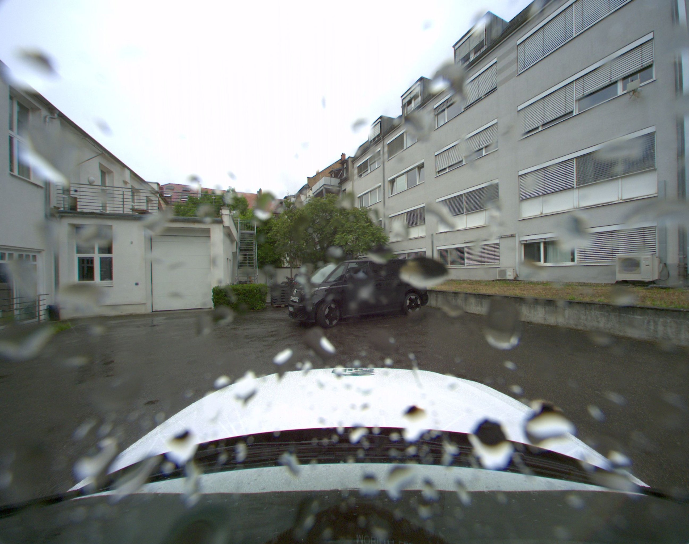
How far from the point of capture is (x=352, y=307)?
750 cm

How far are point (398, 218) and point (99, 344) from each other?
60.9 feet

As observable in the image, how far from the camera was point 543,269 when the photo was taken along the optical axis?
11.4 m

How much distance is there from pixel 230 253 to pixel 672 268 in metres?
19.6

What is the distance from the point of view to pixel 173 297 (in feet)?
38.2

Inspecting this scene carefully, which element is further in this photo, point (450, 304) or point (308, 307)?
point (450, 304)

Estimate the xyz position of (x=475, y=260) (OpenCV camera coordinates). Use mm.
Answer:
(7097, -523, 14498)

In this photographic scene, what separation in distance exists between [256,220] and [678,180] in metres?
23.4

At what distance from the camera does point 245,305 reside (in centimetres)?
1021

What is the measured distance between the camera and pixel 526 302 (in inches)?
272

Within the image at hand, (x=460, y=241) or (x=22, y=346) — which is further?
(x=460, y=241)

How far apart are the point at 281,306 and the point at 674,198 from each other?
550 inches

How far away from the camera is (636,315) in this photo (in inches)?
201

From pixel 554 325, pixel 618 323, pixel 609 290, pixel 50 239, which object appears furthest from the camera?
pixel 50 239

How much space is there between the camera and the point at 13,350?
537 centimetres

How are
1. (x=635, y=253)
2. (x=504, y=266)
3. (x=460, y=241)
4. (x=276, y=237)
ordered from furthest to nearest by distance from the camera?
(x=276, y=237) → (x=460, y=241) → (x=504, y=266) → (x=635, y=253)

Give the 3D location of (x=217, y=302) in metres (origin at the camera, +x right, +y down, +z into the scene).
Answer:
(-5.06, 1.24, 9.90)

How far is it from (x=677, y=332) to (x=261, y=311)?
1126 centimetres

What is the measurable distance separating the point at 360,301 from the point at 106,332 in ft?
33.8

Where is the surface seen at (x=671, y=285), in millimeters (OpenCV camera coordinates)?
(9418, 439, 7526)

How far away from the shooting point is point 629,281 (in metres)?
9.03

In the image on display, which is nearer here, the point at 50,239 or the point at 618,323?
the point at 618,323

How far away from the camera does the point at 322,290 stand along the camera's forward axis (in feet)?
23.2
